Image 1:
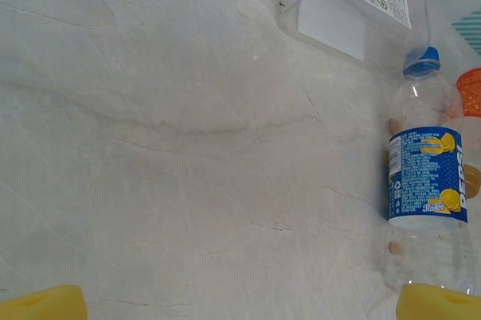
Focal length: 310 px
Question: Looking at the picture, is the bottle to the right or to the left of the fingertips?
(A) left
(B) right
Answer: (B)

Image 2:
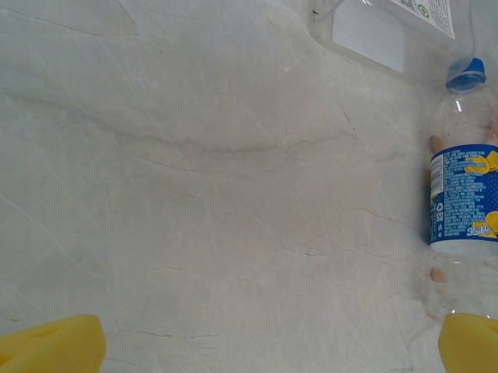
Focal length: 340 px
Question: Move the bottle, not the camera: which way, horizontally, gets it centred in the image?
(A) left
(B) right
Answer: (A)

